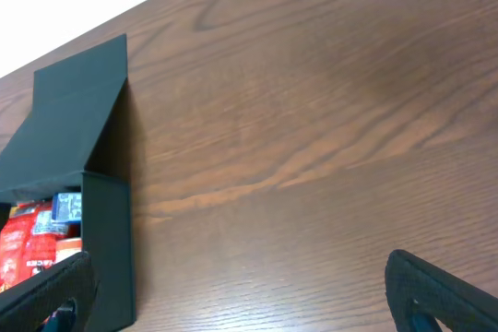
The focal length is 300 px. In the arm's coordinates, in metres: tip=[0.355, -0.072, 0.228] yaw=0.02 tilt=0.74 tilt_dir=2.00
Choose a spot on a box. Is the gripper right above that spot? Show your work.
Box: at (53, 160)
Where the gripper would land: (315, 249)
Error right in the picture ~ -0.312 m
Error up in the picture ~ 0.106 m
Picture right, in the arm's axes = (cos(yaw), sin(yaw)) = (cos(0.02), sin(0.02)) = (1.000, 0.020)
Picture up, in the arm's axes = (-sin(yaw), cos(yaw)) = (-0.020, 1.000)
Move = error right * picture right + error up * picture up = -0.312 * (1.000, 0.020) + 0.106 * (-0.020, 1.000) = (-0.314, 0.100) m
Target = tip + move = (0.355, -0.072) + (-0.314, 0.100) = (0.041, 0.028) m
Length of the move = sqrt((-0.314)**2 + 0.100**2) = 0.330 m
Lined up (within 0.02 m)? 0.330 >= 0.02, so no
